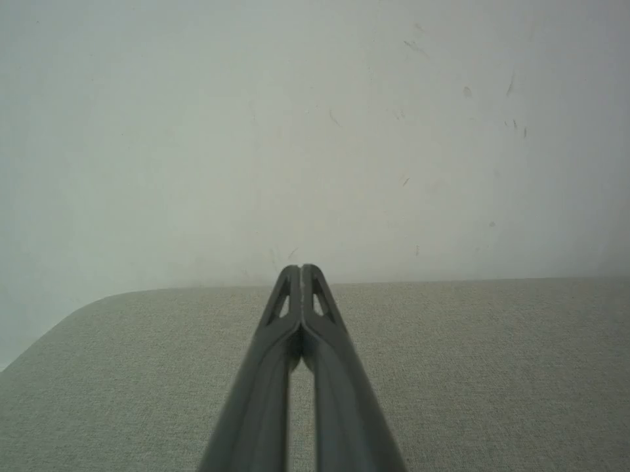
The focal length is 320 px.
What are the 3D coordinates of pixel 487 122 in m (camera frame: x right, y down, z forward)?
(0.256, -0.170, 0.474)

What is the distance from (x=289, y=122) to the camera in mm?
485

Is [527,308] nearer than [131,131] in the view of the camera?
Yes

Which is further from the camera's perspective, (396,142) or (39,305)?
(39,305)

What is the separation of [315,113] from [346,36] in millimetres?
110

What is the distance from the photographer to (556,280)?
0.430m

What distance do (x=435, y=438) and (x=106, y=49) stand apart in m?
0.612

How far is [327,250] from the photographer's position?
58.1 centimetres

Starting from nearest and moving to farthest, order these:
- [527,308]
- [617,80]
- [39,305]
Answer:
1. [527,308]
2. [617,80]
3. [39,305]

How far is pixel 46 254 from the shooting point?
23.69 inches

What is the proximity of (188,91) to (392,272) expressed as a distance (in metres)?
0.452

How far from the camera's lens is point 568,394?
0.257m

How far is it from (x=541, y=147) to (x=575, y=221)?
0.152m

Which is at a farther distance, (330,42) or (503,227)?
(503,227)

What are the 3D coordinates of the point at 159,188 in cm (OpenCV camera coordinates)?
(-26.2, -8.0, 54.0)

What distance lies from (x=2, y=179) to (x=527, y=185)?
2.922 ft

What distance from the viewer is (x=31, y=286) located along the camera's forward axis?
2.089 feet

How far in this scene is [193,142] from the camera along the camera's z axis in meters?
0.503

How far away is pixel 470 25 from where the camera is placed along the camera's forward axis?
0.422 metres

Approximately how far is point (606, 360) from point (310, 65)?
1.565 ft

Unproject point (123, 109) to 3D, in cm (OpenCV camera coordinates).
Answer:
(-29.5, -19.6, 48.5)

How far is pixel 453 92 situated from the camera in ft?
1.504

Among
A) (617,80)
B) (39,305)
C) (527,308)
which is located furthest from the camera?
(39,305)
